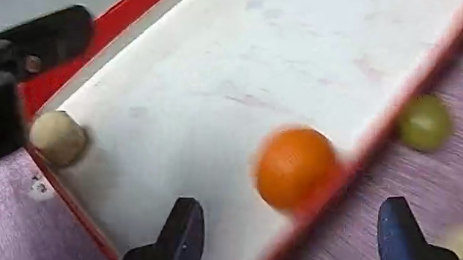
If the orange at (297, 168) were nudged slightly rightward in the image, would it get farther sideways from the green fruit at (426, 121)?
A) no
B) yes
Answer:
A) no
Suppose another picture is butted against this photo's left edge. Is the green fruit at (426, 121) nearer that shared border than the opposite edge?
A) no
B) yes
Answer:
A) no
